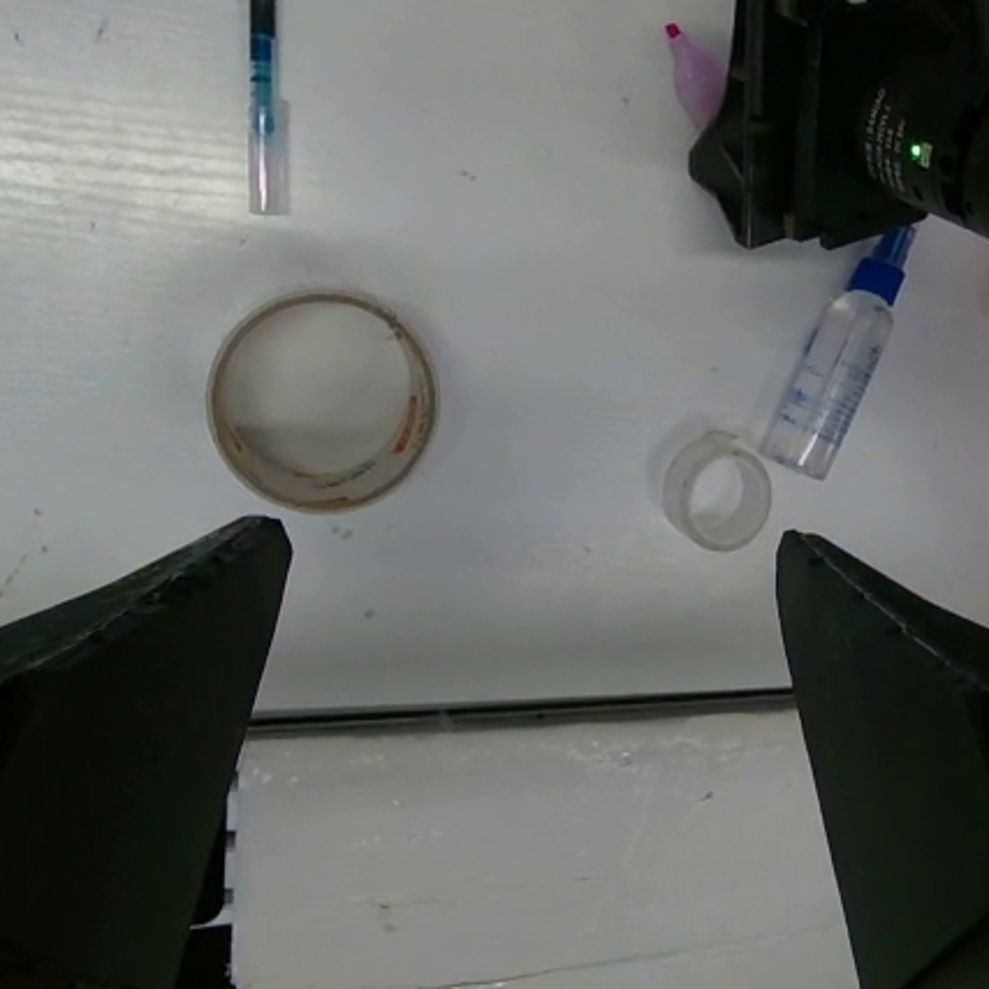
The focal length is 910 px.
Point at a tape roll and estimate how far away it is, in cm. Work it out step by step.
Location: (302, 489)
Endpoints: (321, 290), (321, 510)
Span in pixels = 510 - 290 = 220 px
Actual span: about 8.8 cm
Distance = focal length * actual span / span in pixels = 910 * 8.8 / 220 = 36.4 cm
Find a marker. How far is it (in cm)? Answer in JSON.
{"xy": [267, 130], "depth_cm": 35.1}
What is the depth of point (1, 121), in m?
0.324
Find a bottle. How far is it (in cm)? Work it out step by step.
Location: (818, 408)
Endpoints: (815, 332), (878, 361)
Span in pixels = sqrt((878 - 815)^2 + (361 - 332)^2) = 69 px
Actual span: about 3.2 cm
Distance = focal length * actual span / span in pixels = 910 * 3.2 / 69 = 42.2 cm
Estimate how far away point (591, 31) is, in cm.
38.3
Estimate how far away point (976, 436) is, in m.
0.493
